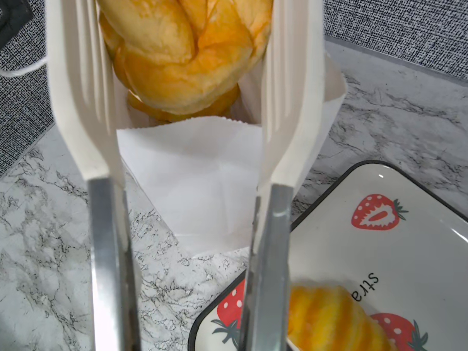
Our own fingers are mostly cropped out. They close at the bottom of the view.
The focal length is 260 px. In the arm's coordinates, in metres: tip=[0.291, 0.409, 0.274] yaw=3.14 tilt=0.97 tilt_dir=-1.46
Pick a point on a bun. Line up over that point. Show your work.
Bun: pixel (183, 41)
Spot straight below the gripper: (234, 337)
Error right in the image ≈ -0.003 m
Error up in the image ≈ 0.091 m
Image right, in the arm's axes = (cos(yaw), sin(yaw)) = (cos(3.14), sin(3.14)) = (-1.000, 0.002)
Image up, in the arm's axes = (-sin(yaw), cos(yaw)) = (-0.002, -1.000)
Move = error right × image right + error up × image up = -0.003 × (-1.000, 0.002) + 0.091 × (-0.002, -1.000) = (0.003, -0.091) m
New position = tip + move = (0.291, 0.409) + (0.003, -0.091) = (0.294, 0.318) m
Distance to move = √(0.003² + (-0.091)²) = 0.091 m
Lined up before the move (within 0.02 m)? 0.091 ≥ 0.02, so no
